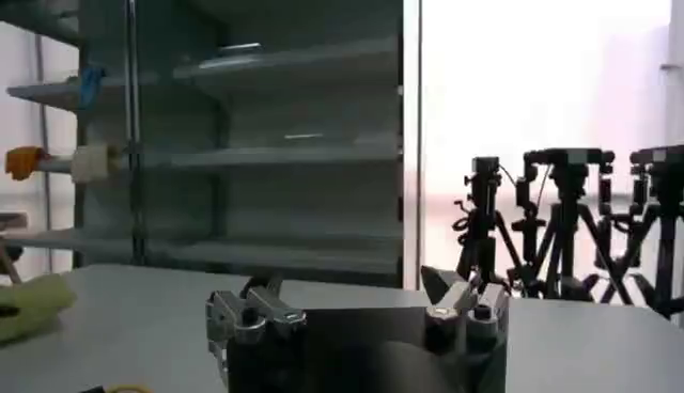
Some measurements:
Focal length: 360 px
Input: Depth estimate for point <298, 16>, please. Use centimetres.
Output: 157.3 centimetres
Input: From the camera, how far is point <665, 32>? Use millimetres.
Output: 1349 millimetres
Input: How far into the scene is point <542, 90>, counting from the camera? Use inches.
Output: 57.4 inches
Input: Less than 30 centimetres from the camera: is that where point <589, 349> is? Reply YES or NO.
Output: NO
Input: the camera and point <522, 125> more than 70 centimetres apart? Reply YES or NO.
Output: YES
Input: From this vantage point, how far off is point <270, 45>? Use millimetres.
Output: 1620 millimetres
